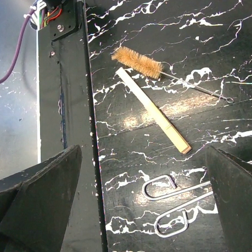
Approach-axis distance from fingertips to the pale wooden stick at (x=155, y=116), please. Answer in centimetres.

Looks like 12.4 centimetres.

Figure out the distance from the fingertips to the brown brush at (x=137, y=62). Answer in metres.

The gap is 0.215 metres.

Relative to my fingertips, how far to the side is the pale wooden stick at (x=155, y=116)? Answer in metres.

About 0.017 metres right, I think.

